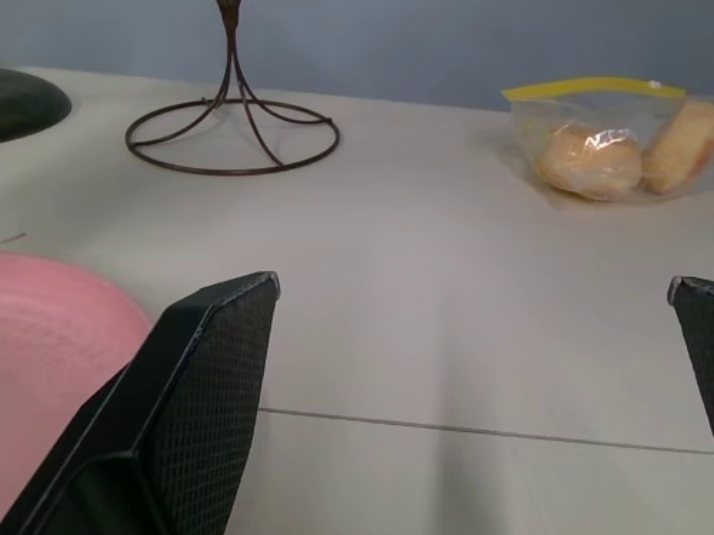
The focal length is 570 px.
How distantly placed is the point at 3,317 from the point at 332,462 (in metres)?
0.156

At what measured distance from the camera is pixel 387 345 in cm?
27.3

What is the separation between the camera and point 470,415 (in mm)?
236

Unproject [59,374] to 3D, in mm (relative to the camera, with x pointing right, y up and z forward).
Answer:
(-121, -44, 234)

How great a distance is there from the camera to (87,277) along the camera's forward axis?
0.260 m

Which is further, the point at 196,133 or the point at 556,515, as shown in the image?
the point at 196,133

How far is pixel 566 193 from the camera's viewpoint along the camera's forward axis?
1.475ft

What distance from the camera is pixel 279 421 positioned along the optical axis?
0.740ft

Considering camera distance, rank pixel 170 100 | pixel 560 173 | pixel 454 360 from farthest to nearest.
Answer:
pixel 170 100 > pixel 560 173 > pixel 454 360

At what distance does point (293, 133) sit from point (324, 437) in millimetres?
347

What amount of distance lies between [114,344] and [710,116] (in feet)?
1.391

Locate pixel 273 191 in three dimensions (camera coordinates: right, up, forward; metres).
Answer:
(-0.061, 0.055, 0.415)

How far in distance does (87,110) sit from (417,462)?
0.472 metres

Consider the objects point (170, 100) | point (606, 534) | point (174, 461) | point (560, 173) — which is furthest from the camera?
point (170, 100)

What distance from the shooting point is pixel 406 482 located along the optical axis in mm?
206

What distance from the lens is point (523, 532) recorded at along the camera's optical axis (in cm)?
19.1

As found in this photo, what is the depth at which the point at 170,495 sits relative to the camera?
0.062m

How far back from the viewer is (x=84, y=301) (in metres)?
0.253

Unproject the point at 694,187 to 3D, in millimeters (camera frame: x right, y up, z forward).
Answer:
(289, 68, 463)

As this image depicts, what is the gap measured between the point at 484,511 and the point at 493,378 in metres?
0.072

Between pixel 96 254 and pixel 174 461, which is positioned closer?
pixel 174 461

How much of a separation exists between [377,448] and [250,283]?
0.144m

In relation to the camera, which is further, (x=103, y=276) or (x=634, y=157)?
(x=634, y=157)
